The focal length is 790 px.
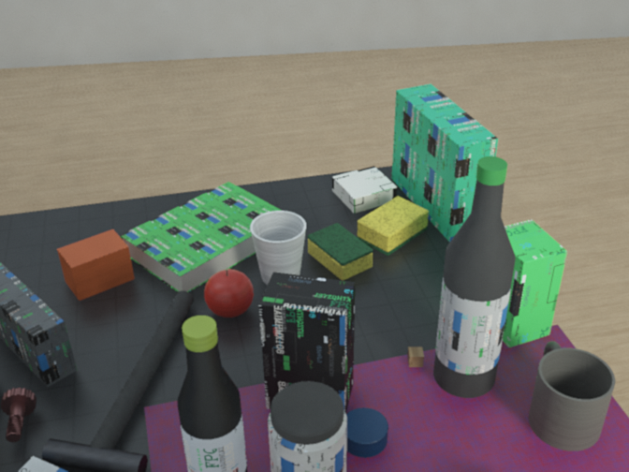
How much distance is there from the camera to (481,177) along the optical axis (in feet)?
2.61

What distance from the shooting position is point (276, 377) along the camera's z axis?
89.6cm

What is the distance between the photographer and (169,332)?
3.327ft

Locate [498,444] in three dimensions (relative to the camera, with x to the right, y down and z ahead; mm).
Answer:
(207, 234, 881)

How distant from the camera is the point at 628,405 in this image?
70.38 inches

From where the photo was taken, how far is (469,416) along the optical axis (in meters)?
0.92

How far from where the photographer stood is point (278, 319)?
84.4cm

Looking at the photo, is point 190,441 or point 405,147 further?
point 405,147

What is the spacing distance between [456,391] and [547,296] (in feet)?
0.56

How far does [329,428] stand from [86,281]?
1.592 feet

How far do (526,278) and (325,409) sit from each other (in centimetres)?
32.2

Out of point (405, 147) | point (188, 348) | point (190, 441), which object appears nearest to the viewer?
point (188, 348)

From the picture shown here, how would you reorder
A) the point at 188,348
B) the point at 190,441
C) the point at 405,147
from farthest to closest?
the point at 405,147 > the point at 190,441 > the point at 188,348

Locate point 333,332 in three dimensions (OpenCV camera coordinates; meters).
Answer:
(0.020, 0.103, 0.837)

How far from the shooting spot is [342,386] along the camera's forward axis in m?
0.88

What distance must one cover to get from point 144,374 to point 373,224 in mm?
415

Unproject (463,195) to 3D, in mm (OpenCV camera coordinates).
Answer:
(221, -60, 1160)

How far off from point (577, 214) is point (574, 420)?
1.69 meters

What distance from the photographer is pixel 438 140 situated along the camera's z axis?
1162 mm

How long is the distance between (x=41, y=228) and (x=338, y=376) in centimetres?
61.4

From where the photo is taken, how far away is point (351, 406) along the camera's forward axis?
3.053 feet
